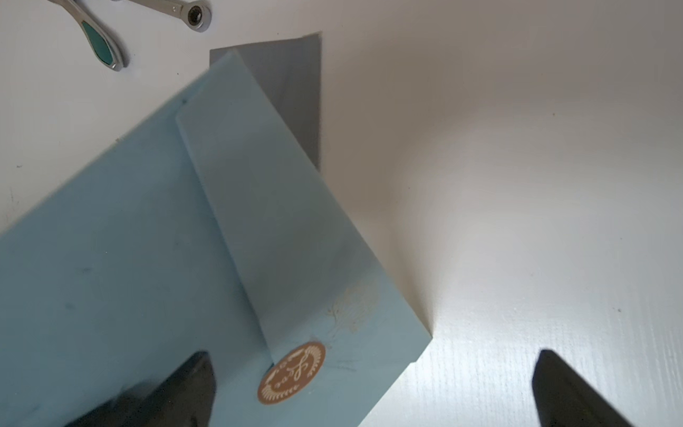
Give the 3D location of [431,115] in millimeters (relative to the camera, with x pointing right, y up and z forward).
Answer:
(62, 63, 232)

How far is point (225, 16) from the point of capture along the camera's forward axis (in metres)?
0.299

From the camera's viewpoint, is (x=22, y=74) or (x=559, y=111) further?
(x=22, y=74)

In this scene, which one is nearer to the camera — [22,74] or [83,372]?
[83,372]

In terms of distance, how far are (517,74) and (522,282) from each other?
4.75 inches

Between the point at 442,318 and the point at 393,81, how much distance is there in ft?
0.508

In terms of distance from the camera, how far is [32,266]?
0.264 feet

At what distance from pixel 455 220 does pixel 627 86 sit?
12.2cm

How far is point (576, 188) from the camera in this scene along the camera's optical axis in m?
0.200

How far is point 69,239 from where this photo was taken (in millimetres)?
82

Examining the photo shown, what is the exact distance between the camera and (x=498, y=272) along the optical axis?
22.3 cm

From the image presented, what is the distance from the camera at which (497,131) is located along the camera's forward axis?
21.6 centimetres

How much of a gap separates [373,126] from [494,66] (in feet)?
0.291

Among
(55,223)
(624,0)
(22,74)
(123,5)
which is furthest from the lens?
(22,74)

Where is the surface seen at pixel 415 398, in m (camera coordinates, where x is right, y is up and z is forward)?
(0.052, -0.116, 0.252)

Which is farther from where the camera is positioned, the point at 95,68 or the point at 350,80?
the point at 95,68

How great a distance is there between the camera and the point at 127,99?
357 millimetres

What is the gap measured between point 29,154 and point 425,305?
0.474m

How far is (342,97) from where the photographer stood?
0.849ft

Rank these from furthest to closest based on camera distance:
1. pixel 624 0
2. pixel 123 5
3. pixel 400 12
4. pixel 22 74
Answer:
pixel 22 74 → pixel 123 5 → pixel 400 12 → pixel 624 0

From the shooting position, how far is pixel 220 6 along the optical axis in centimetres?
30.1

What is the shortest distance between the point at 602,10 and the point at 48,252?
26.7cm

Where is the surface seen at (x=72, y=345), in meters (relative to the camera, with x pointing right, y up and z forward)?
(-0.059, -0.027, 0.087)
